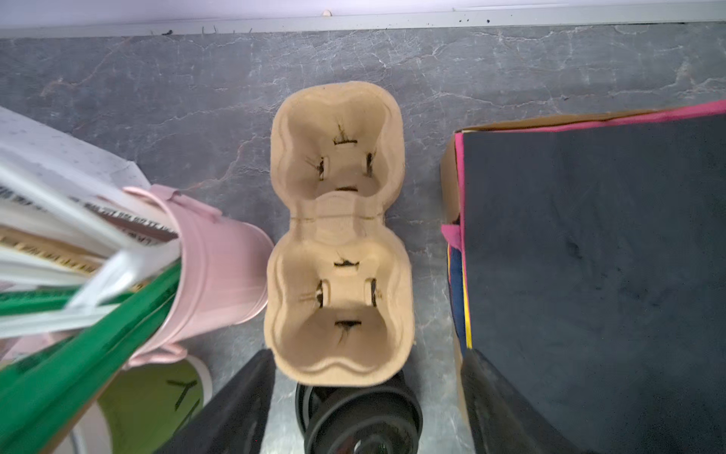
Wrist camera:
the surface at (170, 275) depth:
6 in
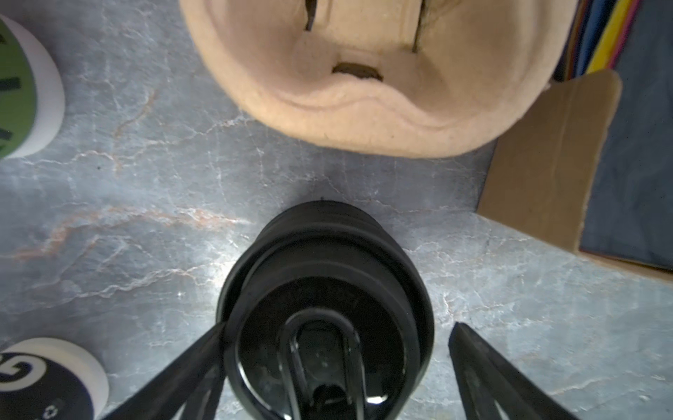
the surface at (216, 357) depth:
3 in
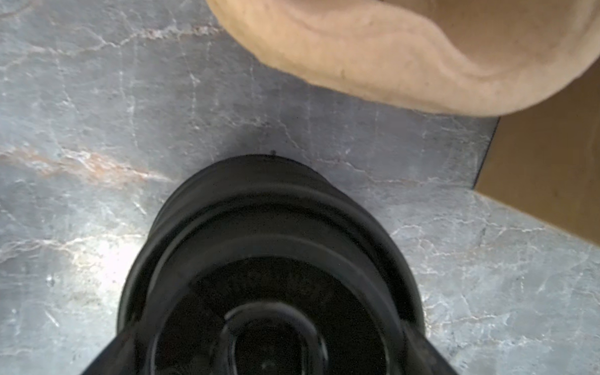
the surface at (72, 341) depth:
5 in
